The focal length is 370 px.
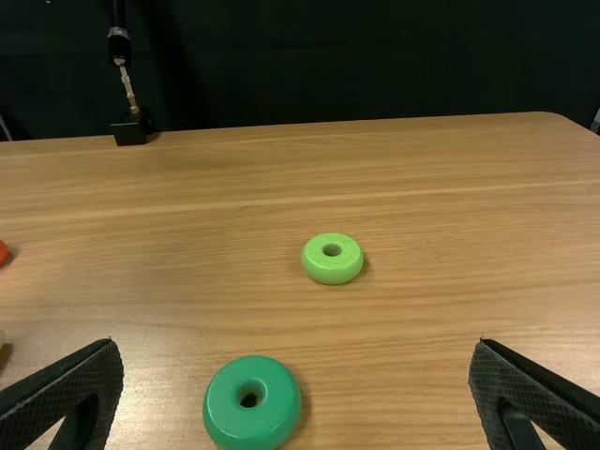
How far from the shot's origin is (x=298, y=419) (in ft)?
0.721

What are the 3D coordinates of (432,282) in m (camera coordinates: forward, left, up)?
(0.308, -0.118, -0.048)

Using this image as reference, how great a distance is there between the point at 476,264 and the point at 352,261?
0.384ft

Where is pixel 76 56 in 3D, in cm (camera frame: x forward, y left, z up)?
(65.6, 39.7, 31.0)

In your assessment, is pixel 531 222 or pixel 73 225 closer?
pixel 531 222

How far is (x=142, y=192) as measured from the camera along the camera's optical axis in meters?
0.445

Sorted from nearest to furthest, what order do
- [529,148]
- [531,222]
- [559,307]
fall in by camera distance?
1. [559,307]
2. [531,222]
3. [529,148]

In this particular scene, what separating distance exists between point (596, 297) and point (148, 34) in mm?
723

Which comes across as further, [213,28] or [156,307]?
[213,28]

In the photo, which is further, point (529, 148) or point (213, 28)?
point (213, 28)

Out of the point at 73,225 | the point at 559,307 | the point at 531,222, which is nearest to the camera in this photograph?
the point at 559,307

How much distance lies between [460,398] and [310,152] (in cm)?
37.0

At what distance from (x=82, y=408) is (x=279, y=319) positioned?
0.675ft

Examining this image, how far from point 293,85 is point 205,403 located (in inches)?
23.80

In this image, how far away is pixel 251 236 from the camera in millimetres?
367

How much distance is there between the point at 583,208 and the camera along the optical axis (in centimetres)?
38.5

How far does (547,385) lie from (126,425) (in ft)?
0.768

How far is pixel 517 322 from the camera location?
0.888ft

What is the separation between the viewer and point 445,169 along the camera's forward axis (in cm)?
46.5

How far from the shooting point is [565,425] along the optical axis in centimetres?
6.2

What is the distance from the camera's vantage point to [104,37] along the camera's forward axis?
0.638 m

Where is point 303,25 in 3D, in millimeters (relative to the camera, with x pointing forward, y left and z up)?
(628, -16, 349)

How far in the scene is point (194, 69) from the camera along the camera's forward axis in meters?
0.668
